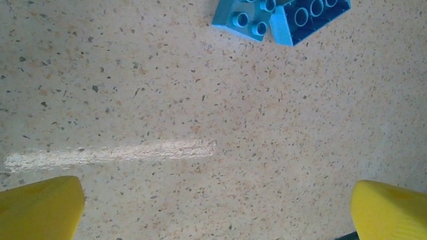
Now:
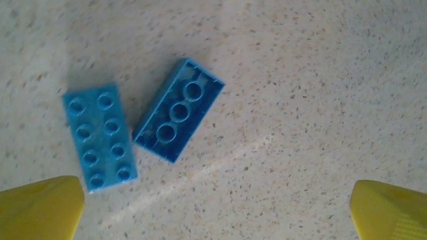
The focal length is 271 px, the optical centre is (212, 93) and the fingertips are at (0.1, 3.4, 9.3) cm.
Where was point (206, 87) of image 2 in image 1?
[338, 1]
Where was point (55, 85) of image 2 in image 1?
out of view
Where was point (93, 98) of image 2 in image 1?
out of view
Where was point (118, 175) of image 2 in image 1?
[259, 25]
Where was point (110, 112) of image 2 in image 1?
out of view
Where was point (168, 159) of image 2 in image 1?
[292, 39]
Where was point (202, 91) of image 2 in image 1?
[335, 2]
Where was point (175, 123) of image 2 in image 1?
[309, 14]
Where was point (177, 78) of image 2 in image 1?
out of view
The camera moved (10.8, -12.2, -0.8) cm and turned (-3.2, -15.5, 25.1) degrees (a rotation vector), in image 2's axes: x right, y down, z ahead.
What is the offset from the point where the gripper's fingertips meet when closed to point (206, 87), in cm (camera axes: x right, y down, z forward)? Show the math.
Match in image 1: (338, 1)
Lens distortion: small
With the camera's turn undone = (338, 1) rotated by (3.2, 15.5, -25.1) degrees = (376, -104)
Parallax in y = -104 - 87 = -191 px
Pixels from centre = -104 - 93 = -197 px
Depth = (focal length * move down - pixels from centre * move ahead) / parallax = (271 * (-12.2) - (-197) * (-0.8)) / (-191) = (-3306.2 - 157.6) / (-191) = -3463.8 / (-191) = 18.1 cm
Right of the camera = (x - centre x) * depth / focal length = (206 - 212) * 18.1 / 271 = -0.4 cm
Down from the camera = (y - centre y) * depth / focal length = (87 - 93) * 18.1 / 271 = -0.4 cm
From the fingertips = (right, down, depth) - fingertips = (-0.4, -0.4, 18.1) - (0.1, 3.4, 9.3) = (-0.5, -3.8, 8.8) cm
Is that point where the fingertips would close? no
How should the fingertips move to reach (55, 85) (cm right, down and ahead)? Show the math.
Match in image 1: out of view, so can't triangulate
Depth: about 17.0 cm
Right of the camera: about -10.0 cm
Down from the camera: about -0.5 cm
From the fingertips = (right, down, depth) - fingertips = (-10.0, -0.5, 17.0) - (0.1, 3.4, 9.3) = (-10.1, -3.9, 7.7) cm
Is that point where the fingertips would close? no
